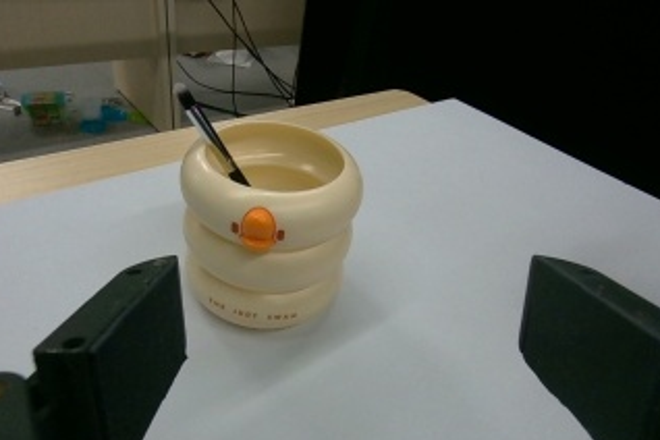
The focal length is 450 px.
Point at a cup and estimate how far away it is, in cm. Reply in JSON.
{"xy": [270, 229], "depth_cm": 21.7}
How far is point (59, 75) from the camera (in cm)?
204.1
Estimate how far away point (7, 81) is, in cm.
192.2
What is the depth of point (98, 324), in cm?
7.0
